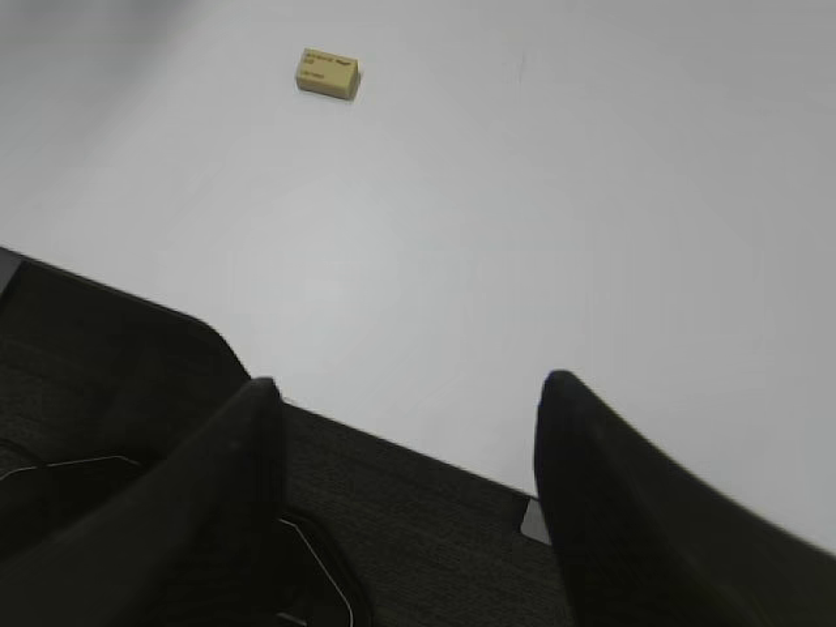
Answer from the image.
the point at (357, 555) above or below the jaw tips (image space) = below
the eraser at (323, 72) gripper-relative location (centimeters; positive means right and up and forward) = -4.6, +3.4, +28.3
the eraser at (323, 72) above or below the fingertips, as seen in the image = above
